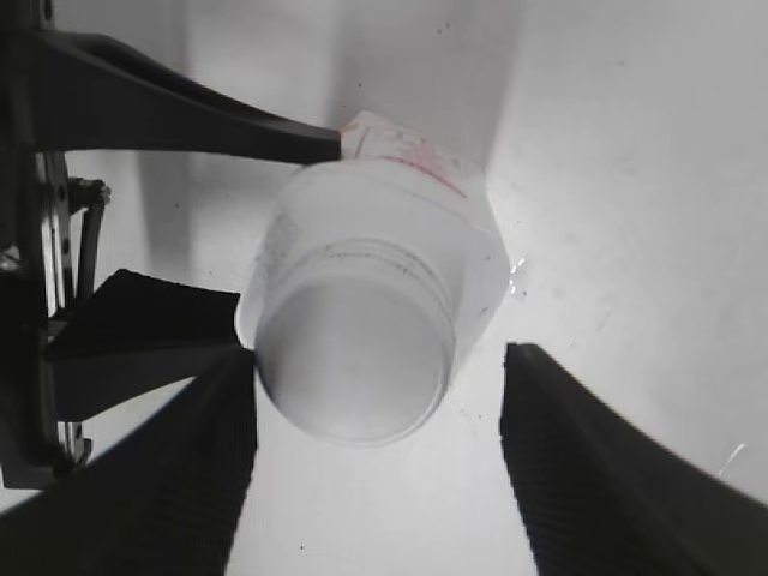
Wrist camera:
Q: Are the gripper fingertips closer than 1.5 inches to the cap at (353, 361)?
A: yes
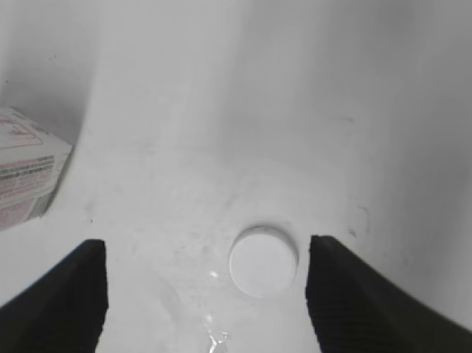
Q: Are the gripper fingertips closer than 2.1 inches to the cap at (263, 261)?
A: no
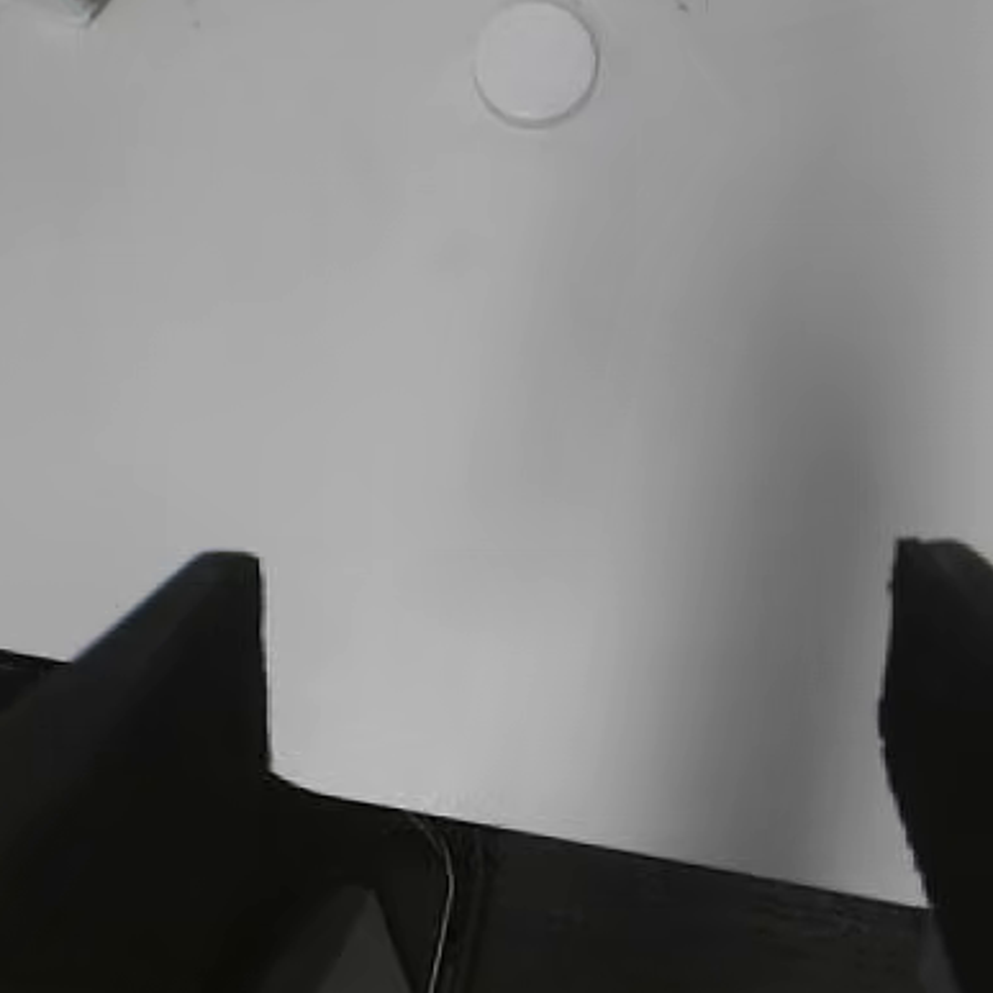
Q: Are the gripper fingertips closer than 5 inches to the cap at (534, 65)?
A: no
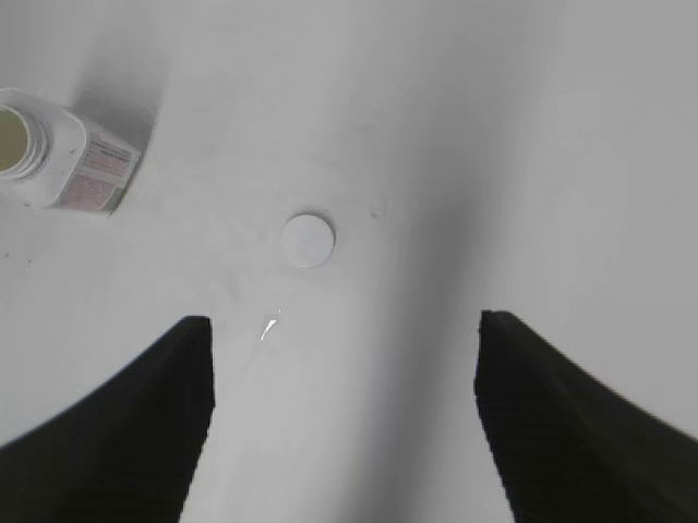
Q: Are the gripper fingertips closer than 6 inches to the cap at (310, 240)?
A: no
